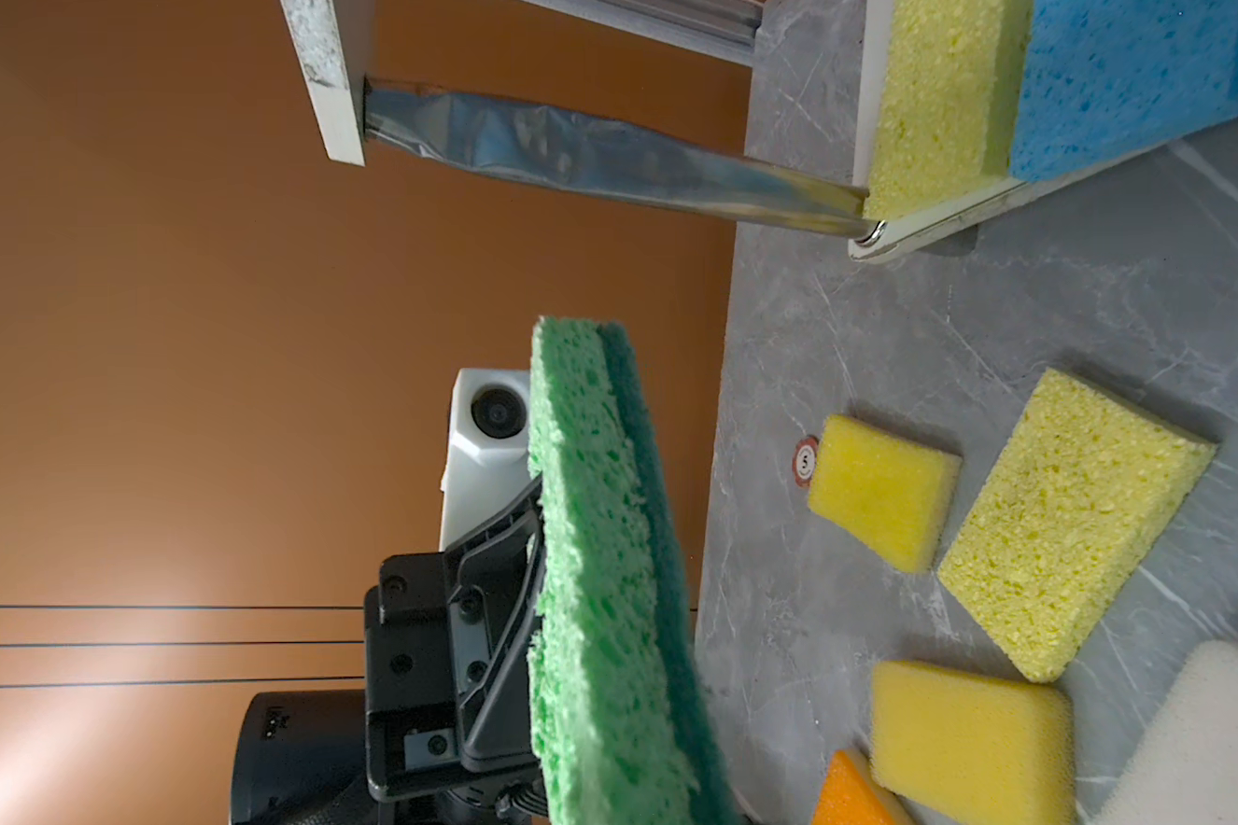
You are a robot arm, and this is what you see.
If the yellow smooth sponge at (972,740) and the blue sponge at (1146,56) swapped places, would the yellow smooth sponge at (972,740) end up closer to the camera than it is now?
yes
If the yellow smooth sponge at (972,740) were perfectly sharp in this shot, would any blur on the blue sponge at (1146,56) come from it being in front of the focus or behind the focus?
in front of the focus
If I flick the blue sponge at (1146,56) sideways toward whichever left-or-right border of the image is farthest, does it go left or right?
left
